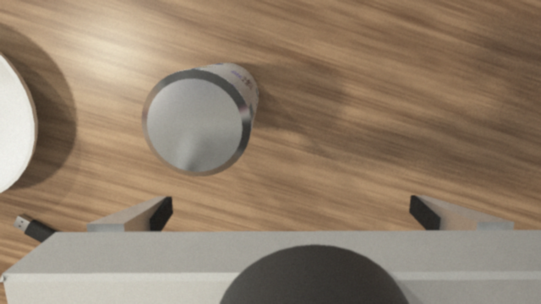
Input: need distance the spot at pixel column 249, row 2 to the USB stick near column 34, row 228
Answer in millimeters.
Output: 276
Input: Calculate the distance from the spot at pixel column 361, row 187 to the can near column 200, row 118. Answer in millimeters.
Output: 197
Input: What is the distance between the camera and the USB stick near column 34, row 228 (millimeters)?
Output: 318
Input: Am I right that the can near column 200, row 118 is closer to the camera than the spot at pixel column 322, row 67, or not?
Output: Yes
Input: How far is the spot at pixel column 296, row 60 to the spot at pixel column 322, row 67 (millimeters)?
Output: 22
